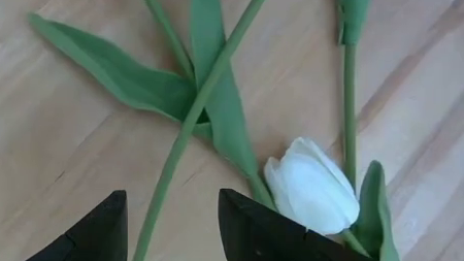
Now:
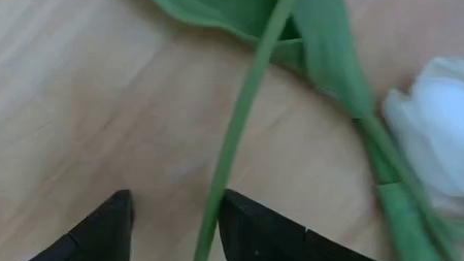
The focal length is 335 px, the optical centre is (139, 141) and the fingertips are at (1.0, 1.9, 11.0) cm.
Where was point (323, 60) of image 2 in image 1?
[224, 137]
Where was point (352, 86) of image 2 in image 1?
[243, 156]
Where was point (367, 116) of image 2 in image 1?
[252, 176]
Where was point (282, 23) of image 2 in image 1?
[199, 112]
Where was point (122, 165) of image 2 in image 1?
[72, 207]
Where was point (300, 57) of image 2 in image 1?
[209, 134]
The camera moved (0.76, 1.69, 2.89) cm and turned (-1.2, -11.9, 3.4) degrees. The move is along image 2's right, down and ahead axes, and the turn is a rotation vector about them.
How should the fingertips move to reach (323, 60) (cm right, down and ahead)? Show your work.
Match in image 1: (224, 137)
Lens distortion: small
With the camera's turn undone = (224, 137) rotated by (1.2, 11.9, -3.4) degrees = (303, 122)
Parallax in y = 122 - 60 = 62 px
Pixels from centre = 122 - 141 = -19 px
Depth = (focal length * move down - pixels from centre * move ahead) / parallax = (335 * 1.69 - (-19) * 2.89) / 62 = (566.15 - (-54.91)) / 62 = 621.06 / 62 = 10.0 cm
Right of the camera = (x - centre x) * depth / focal length = (323 - 139) * 10.0 / 335 = 5.5 cm
Down from the camera = (y - centre y) * depth / focal length = (60 - 141) * 10.0 / 335 = -2.4 cm
Offset = (right, down, depth) - fingertips = (5.5, -2.4, 10.0) - (1.0, 1.9, 11.0) = (4.5, -4.3, -1.0) cm
Between the fingers? no
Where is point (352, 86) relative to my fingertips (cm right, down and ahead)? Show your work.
Match in image 1: (243, 156)
Lens distortion: small
With the camera's turn undone = (243, 156) rotated by (1.2, 11.9, -3.4) degrees = (326, 141)
Parallax in y = 141 - 86 = 55 px
Pixels from centre = 141 - 141 = 0 px
Depth = (focal length * move down - pixels from centre * move ahead) / parallax = (335 * 1.69 - 0 * 2.89) / 55 = (566.15 - 0) / 55 = 566.15 / 55 = 10.3 cm
Right of the camera = (x - centre x) * depth / focal length = (352 - 139) * 10.3 / 335 = 6.5 cm
Down from the camera = (y - centre y) * depth / focal length = (86 - 141) * 10.3 / 335 = -1.7 cm
Offset = (right, down, depth) - fingertips = (6.5, -1.7, 10.3) - (1.0, 1.9, 11.0) = (5.5, -3.6, -0.7) cm
Between the fingers? no
